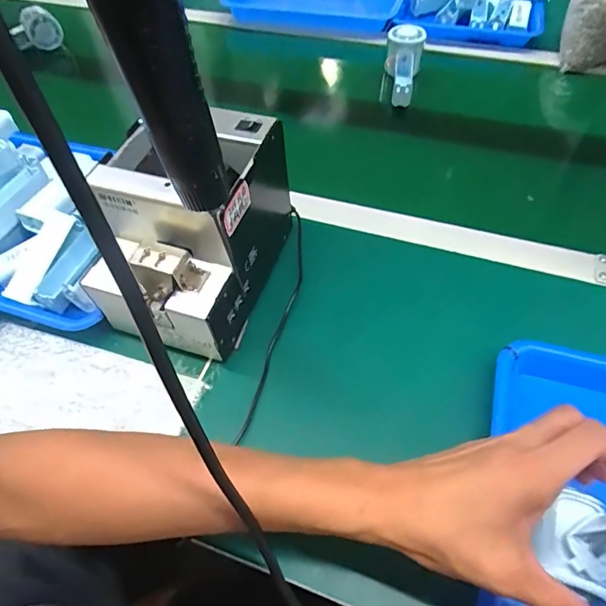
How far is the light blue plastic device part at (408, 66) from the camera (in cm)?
66.5
